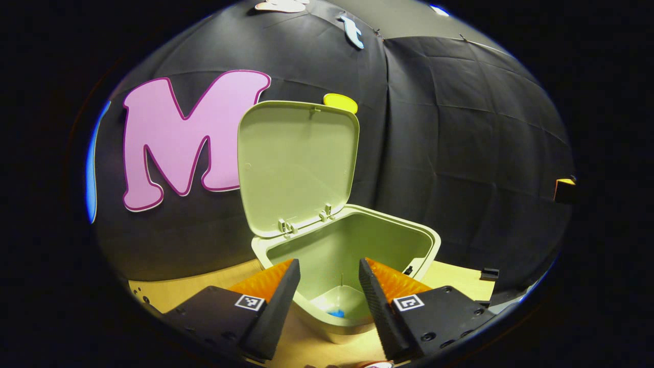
How much extra depth does the surface at <200, 170> have over the garbage bin at <431, 240>?
Answer: 7.3 centimeters
I need to know: is the surface at <343, 155> nearer the camera than the lid at <296, 163> is? Yes or no?
Answer: no
Estimate depth: the surface at <419, 292>.
Answer: 6.7 centimeters
